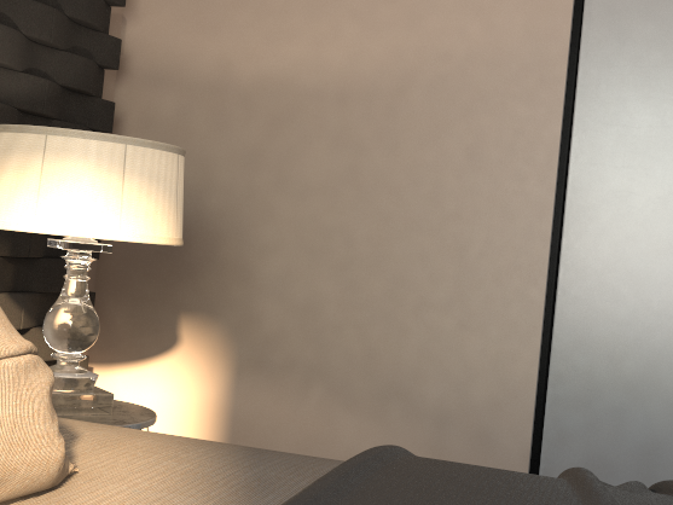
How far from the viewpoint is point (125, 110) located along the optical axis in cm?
358

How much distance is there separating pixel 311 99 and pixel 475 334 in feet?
2.98

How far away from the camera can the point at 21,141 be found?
2342 millimetres

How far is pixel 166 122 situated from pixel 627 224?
1522 millimetres

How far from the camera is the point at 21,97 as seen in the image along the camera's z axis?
2.95 metres

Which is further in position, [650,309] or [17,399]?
[650,309]

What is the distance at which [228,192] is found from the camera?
3468 millimetres

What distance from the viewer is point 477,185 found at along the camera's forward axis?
324 cm

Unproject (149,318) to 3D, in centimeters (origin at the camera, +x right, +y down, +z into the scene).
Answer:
(-60, 21, 354)

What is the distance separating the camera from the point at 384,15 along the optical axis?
333 centimetres

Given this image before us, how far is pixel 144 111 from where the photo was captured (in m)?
3.56

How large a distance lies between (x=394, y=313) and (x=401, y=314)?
2 centimetres

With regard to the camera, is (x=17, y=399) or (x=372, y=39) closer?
(x=17, y=399)

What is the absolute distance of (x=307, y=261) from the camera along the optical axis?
339 centimetres

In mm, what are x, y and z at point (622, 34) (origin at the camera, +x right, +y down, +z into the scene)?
(874, -666, 3172)

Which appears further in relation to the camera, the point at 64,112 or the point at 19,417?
the point at 64,112

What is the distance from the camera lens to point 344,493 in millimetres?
1166

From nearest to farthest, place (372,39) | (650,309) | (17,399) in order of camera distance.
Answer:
(17,399) < (650,309) < (372,39)

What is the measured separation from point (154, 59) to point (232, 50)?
274mm

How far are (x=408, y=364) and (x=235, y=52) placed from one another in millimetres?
1150

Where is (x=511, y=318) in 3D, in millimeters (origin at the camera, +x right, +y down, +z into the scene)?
(532, 200, 3198)

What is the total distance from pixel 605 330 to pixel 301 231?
1.00m

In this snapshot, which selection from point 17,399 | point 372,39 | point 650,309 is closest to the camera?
point 17,399
